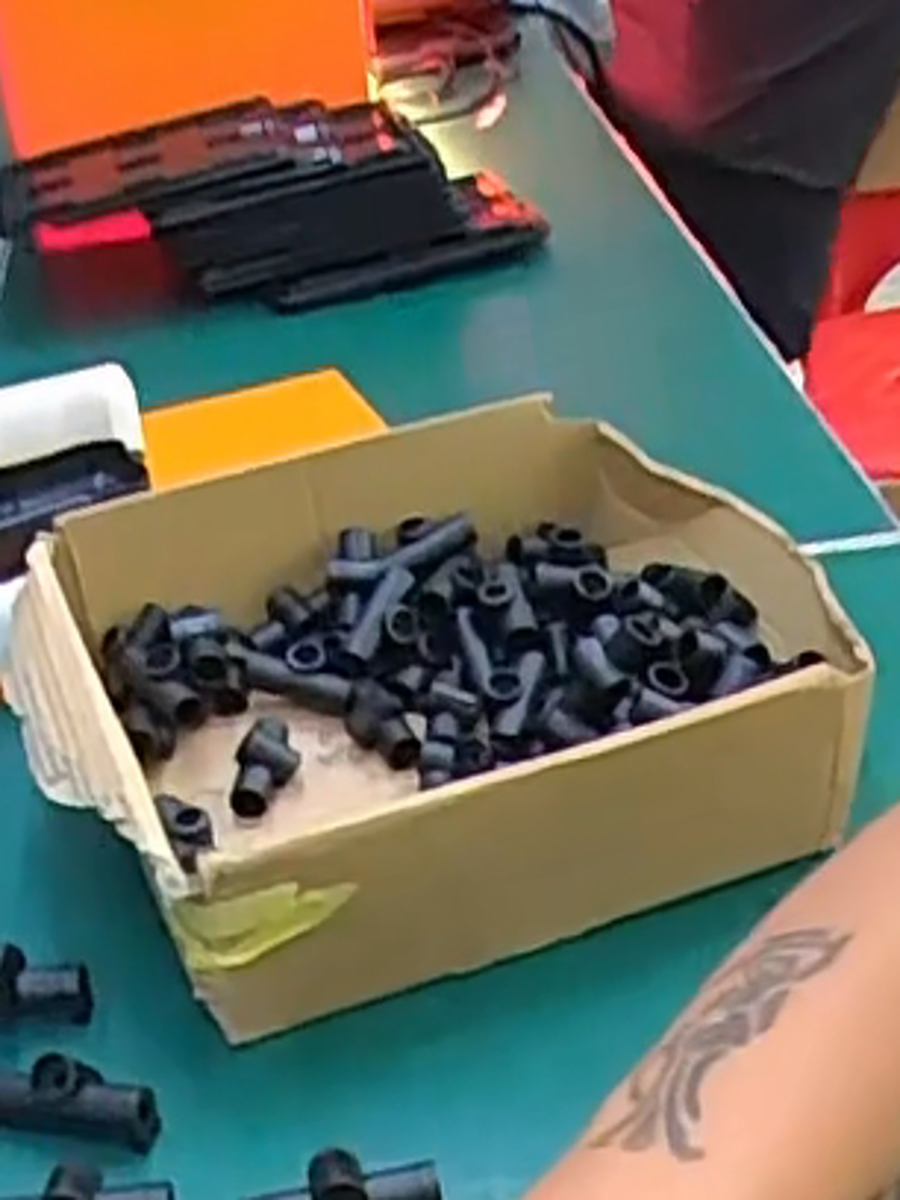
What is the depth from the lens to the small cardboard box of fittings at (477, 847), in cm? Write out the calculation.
Edges: (55, 804), (820, 566)
Physical span parallel to the image plane ≈ 26.8 cm
Span in the image = √((820 − 55)² + (804 − 566)²) = 801 px
Focal length ≈ 1640 px
Depth = focal length × physical span ÷ span in the image = 1640 × 26.8 ÷ 801 = 54.9 cm
